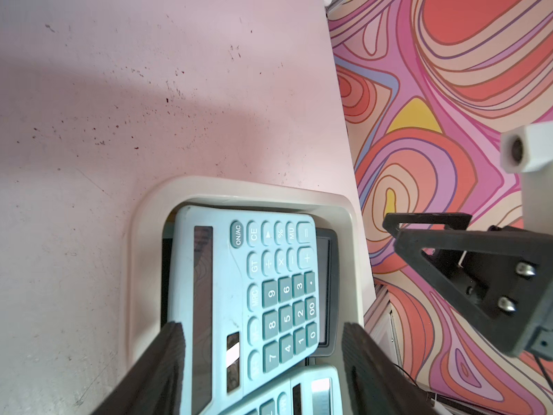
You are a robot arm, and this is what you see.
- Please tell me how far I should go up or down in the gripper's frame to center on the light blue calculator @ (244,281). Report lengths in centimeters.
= down: 2.8
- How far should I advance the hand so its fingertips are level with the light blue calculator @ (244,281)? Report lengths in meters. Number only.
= 0.059
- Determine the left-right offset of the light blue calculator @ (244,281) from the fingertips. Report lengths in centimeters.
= left: 2.2
